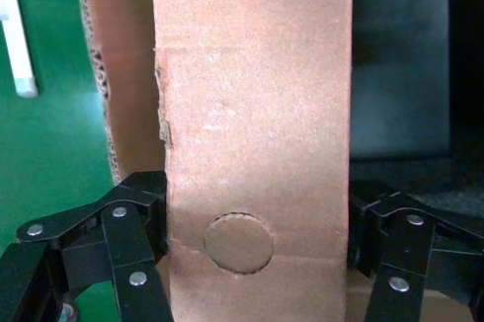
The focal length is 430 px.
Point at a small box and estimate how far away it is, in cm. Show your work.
Pixel: (250, 101)
Endpoints: (160, 126), (349, 126)
Size in pixels = 349 - 160 = 189 px
True size ≈ 5.5 cm
Depth = focal length × true size / size in pixels = 430 × 5.5 / 189 = 12.5 cm
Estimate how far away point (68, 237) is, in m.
0.118
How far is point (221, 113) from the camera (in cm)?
12.7
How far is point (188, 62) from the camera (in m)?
0.126
